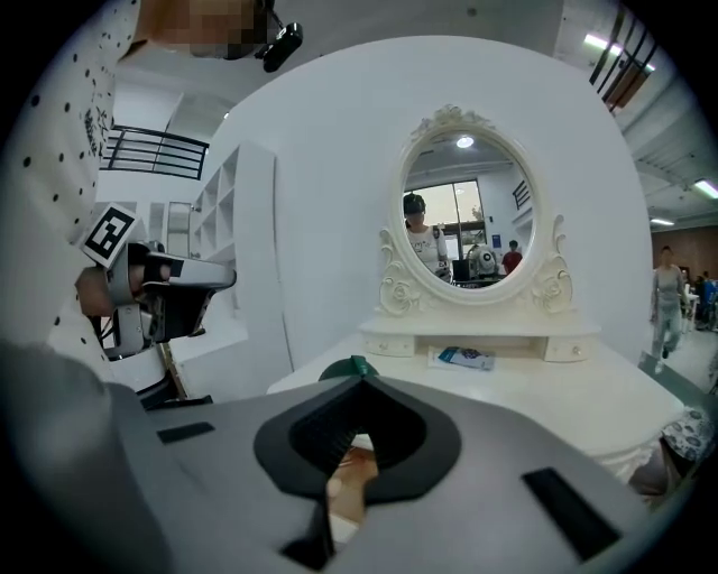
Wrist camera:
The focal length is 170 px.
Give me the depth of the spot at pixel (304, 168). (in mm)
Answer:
Roughly 778 millimetres.
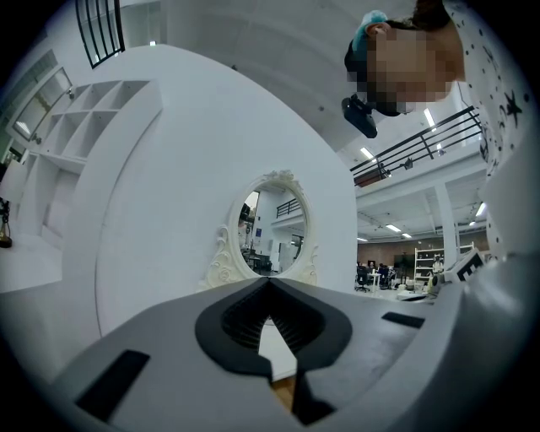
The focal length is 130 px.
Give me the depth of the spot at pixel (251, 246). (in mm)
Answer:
Roughly 679 millimetres.
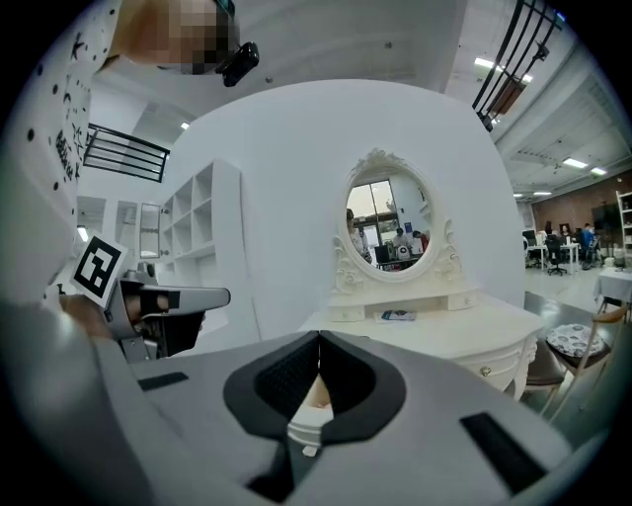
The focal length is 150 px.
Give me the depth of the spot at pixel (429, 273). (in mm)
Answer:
Roughly 632 millimetres.
